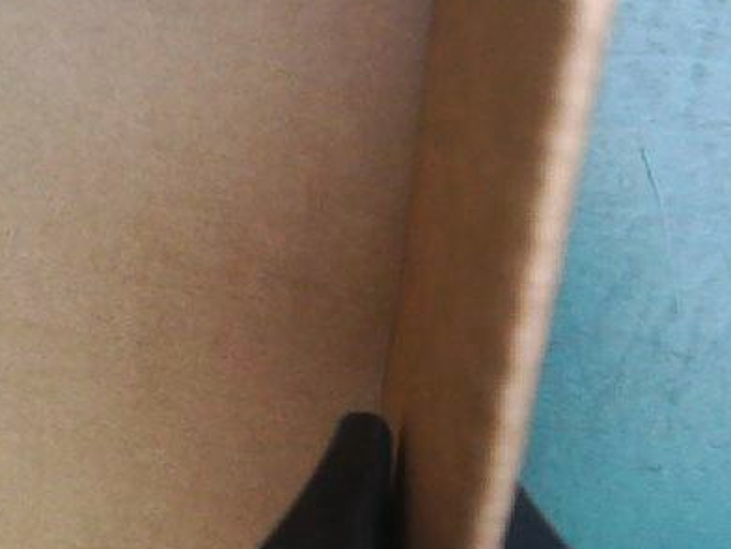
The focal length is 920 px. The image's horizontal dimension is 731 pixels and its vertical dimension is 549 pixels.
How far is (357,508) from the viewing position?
94mm

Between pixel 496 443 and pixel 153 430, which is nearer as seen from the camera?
pixel 496 443

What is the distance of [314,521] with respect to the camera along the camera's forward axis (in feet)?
0.302

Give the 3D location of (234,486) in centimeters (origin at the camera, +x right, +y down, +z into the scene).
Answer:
(-2.9, 4.7, 20.7)

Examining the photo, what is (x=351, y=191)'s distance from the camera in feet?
0.639

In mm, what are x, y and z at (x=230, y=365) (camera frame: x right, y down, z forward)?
(-29, 20, 202)

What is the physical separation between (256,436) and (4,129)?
84mm

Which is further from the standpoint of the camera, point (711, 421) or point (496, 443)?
point (711, 421)

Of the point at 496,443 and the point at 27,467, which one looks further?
the point at 27,467

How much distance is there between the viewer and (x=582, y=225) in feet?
0.647

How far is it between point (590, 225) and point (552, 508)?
2.54 inches

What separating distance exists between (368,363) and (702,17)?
0.331ft

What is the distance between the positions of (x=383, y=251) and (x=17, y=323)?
81 millimetres

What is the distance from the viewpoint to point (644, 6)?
0.188 m

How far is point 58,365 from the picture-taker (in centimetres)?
20.6

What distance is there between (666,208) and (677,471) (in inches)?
2.31

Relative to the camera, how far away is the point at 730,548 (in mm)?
206

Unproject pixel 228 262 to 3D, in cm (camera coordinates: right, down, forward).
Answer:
(-2.9, -0.3, 19.9)

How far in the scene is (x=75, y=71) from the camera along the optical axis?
196 mm

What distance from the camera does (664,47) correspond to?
189mm
